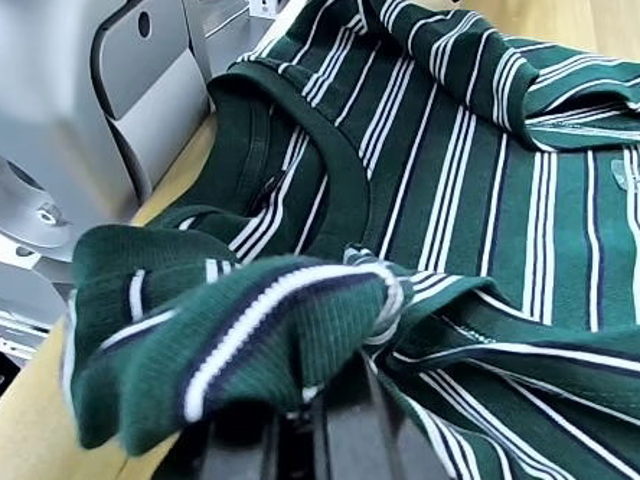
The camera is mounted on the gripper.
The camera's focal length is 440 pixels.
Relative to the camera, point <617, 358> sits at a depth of 12.2 cm.
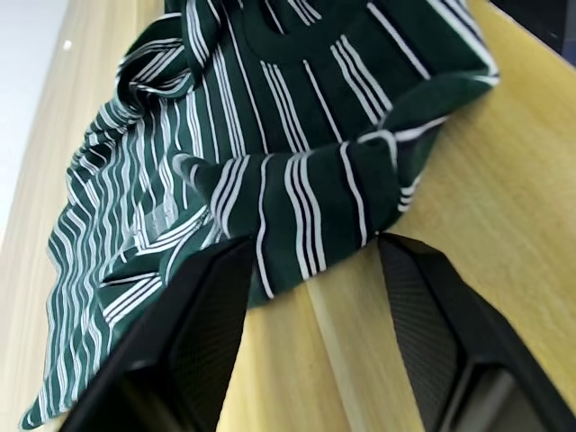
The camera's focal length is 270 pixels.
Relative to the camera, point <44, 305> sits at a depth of 31.7 cm.
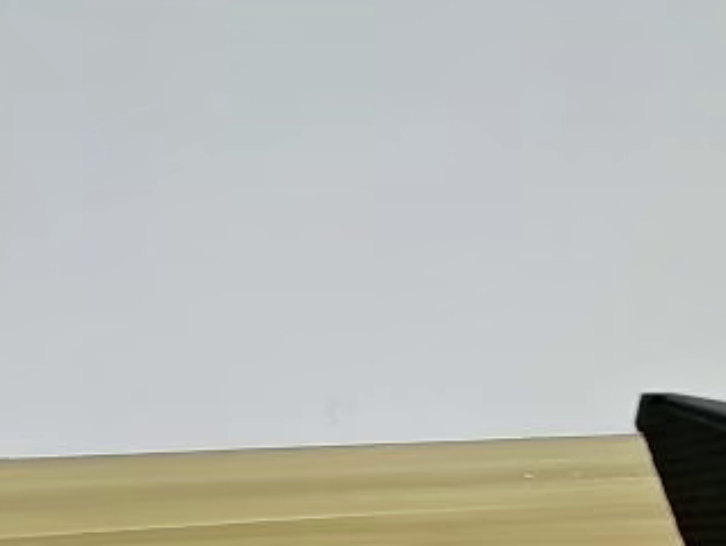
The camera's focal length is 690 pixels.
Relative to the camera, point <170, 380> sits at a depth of 65.4 cm.
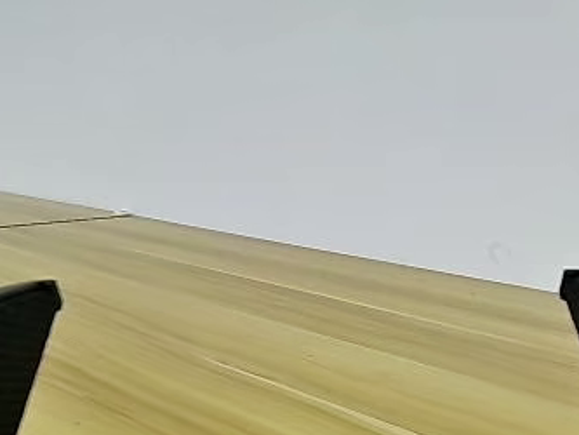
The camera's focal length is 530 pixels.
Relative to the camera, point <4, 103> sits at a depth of 104.8 cm.
